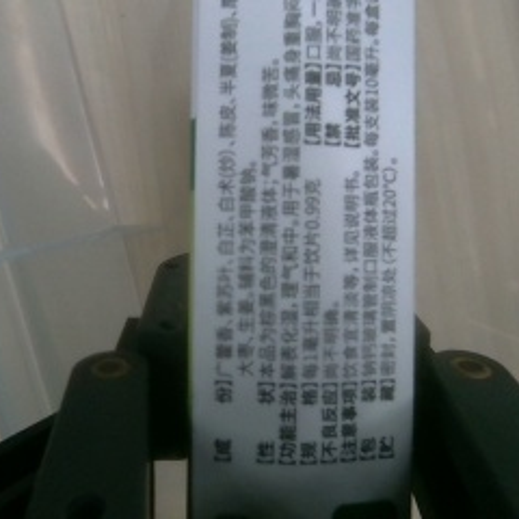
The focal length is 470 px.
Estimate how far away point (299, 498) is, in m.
0.067
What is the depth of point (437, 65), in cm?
16.8
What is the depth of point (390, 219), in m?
0.067
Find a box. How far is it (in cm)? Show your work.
Position in the image: (301, 217)
Opposite edges: (191, 259), (414, 259)
Apparent span = 414 - 191 = 223 px
Physical span ≈ 3.2 cm
Depth = focal length × physical span / apparent span = 470 × 3.2 / 223 = 6.7 cm
